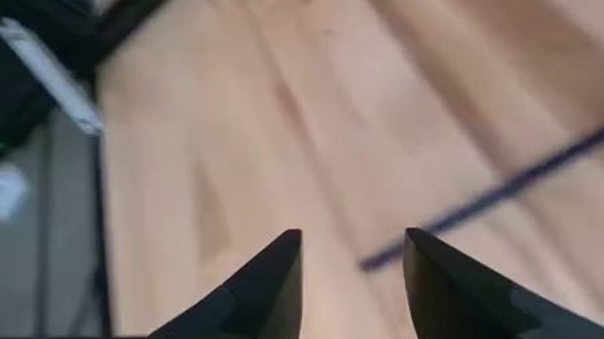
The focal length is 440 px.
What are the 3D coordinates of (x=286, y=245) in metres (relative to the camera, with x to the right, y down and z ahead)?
(-0.003, 0.016, 0.093)

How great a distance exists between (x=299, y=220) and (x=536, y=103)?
16.5 cm

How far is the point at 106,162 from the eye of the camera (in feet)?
1.573

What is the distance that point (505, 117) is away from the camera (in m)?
0.251

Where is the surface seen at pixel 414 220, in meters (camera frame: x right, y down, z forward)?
(0.067, 0.030, 0.258)

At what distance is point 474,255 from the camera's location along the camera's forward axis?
0.758 ft

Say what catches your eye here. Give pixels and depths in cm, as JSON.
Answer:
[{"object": "pencil", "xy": [510, 185], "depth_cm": 23.4}]

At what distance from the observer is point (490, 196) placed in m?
0.238

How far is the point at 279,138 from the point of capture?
347 millimetres

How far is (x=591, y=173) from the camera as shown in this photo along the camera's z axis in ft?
0.704

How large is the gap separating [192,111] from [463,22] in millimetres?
258

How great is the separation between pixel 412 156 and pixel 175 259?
0.693 ft

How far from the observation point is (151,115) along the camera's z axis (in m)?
0.465

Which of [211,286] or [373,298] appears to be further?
[211,286]

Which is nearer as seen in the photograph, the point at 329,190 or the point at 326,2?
the point at 329,190

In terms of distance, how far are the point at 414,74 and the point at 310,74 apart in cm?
9.1

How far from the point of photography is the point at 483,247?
23.0 cm

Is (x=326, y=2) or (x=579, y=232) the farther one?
(x=326, y=2)
